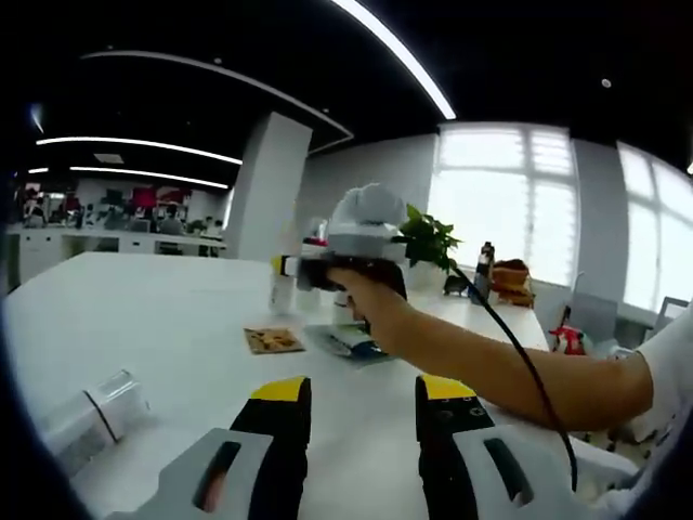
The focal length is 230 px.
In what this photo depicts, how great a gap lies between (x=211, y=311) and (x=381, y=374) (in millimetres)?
269

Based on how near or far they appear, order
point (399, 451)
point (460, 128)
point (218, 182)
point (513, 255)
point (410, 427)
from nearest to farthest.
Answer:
1. point (399, 451)
2. point (410, 427)
3. point (513, 255)
4. point (460, 128)
5. point (218, 182)

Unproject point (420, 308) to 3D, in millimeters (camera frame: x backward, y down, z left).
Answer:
(-611, 97, -175)

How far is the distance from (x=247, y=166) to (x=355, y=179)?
1599 mm

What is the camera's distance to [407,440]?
0.13 metres

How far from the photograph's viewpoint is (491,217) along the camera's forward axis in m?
2.08

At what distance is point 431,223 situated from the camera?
1.04 metres

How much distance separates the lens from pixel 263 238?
8.983 ft

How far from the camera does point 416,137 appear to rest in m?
2.58

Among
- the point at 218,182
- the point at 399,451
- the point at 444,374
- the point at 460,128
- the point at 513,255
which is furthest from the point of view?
the point at 218,182

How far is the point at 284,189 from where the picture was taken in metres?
2.80

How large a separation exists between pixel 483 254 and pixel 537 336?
0.43m

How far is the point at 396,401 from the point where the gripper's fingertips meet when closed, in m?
0.10

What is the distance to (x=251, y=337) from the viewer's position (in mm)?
256

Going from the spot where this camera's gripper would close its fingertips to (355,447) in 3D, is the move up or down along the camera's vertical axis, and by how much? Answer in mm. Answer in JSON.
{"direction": "down", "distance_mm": 66}

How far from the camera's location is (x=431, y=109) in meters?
2.23

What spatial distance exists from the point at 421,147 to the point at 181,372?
308.3 centimetres

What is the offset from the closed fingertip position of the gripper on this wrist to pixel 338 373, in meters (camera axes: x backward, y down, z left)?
(-0.097, 0.053, 0.017)

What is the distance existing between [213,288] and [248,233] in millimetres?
2439

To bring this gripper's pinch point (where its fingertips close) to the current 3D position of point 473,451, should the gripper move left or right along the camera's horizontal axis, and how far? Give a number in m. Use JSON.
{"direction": "right", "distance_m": 0.035}

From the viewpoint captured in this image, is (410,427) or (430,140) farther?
(430,140)

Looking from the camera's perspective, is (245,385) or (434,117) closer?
(245,385)

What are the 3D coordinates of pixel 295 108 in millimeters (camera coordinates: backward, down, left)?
(-2429, -2205, 834)

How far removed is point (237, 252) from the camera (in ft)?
8.39

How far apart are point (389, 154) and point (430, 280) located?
253.7 cm

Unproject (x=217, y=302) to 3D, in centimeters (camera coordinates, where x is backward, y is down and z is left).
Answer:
(-34.9, 5.3, 24.7)

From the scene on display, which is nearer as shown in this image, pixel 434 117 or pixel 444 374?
pixel 444 374
